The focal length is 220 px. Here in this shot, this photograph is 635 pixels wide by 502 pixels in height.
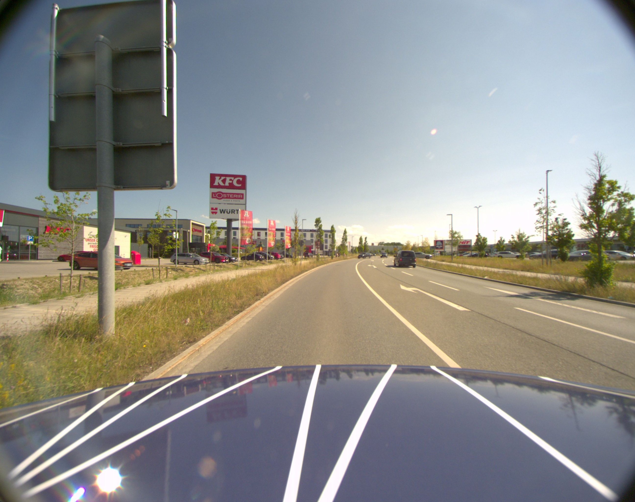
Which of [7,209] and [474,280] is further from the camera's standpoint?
[7,209]

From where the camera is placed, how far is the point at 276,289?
9.60 metres

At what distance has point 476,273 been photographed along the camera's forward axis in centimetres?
1583

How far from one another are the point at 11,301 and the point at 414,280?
52.2 feet

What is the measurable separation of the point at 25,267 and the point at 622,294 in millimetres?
37672

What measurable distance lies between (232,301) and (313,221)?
80.1 feet

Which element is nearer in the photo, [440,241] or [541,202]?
[541,202]

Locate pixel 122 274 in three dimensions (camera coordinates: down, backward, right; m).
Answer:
(1.56, -16.65, -14.67)

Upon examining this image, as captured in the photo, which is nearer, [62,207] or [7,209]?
[62,207]

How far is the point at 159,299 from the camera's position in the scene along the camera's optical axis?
260 inches

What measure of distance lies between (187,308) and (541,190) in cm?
2682

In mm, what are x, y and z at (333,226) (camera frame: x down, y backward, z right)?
(-5054, -41159, 2634)

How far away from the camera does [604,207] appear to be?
8.80m

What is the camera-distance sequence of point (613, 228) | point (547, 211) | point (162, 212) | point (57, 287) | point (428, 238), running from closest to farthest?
1. point (613, 228)
2. point (57, 287)
3. point (162, 212)
4. point (547, 211)
5. point (428, 238)

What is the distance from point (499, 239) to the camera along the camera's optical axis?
69.7 metres

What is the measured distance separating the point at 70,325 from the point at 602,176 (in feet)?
55.5

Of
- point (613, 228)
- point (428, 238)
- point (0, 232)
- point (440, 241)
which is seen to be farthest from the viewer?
point (428, 238)

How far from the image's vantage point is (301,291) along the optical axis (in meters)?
9.75

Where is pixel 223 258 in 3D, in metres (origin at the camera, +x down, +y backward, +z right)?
(0.76, -31.86, -13.59)

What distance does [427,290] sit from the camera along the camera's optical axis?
964 centimetres

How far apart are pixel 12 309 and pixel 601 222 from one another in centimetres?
2001

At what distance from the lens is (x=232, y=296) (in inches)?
280

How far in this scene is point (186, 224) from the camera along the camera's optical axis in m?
56.4
